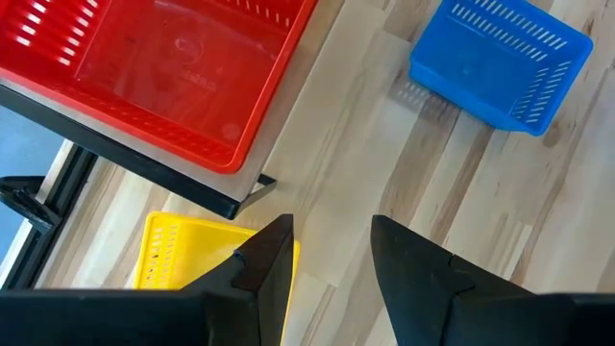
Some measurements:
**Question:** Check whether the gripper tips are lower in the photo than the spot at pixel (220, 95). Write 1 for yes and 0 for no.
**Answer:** 1

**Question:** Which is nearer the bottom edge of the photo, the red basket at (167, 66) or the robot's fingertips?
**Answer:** the robot's fingertips

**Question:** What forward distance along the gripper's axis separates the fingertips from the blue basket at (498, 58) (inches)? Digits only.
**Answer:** 11.7

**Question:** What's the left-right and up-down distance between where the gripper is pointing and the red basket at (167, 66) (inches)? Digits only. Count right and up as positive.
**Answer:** -4.4, +2.1

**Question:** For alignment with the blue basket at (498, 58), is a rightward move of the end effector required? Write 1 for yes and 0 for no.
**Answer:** 1

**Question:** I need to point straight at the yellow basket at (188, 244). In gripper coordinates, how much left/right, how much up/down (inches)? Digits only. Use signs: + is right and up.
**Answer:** -6.0, -5.6

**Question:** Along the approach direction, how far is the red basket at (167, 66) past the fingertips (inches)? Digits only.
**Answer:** 5.3

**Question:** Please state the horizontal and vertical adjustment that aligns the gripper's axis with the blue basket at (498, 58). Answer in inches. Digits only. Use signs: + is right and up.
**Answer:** +8.4, +2.4

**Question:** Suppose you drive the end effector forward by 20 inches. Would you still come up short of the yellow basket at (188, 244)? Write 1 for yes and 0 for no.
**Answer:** 0

